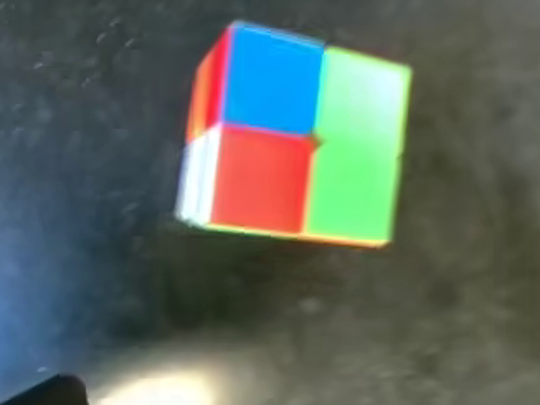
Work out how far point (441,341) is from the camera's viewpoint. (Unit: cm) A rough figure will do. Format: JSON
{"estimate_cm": 20}
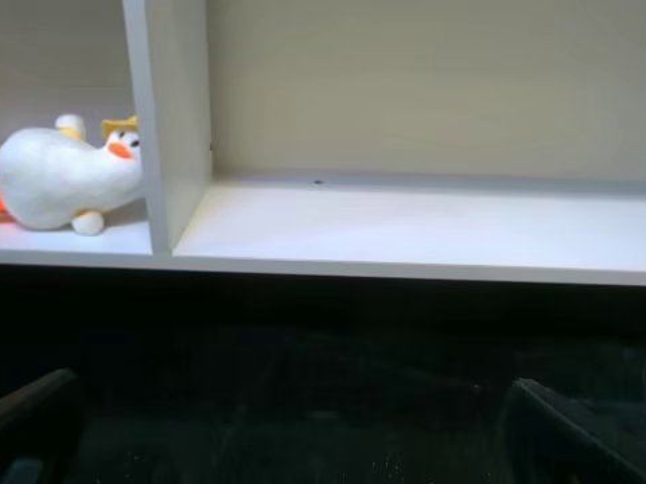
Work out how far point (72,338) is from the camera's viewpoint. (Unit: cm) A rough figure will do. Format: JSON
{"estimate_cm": 35}
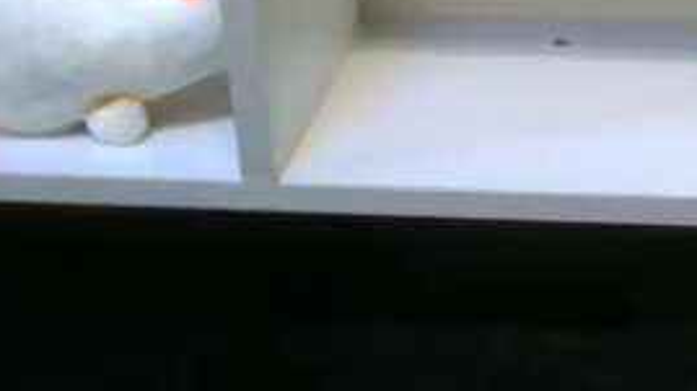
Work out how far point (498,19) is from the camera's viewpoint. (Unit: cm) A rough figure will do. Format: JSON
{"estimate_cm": 48}
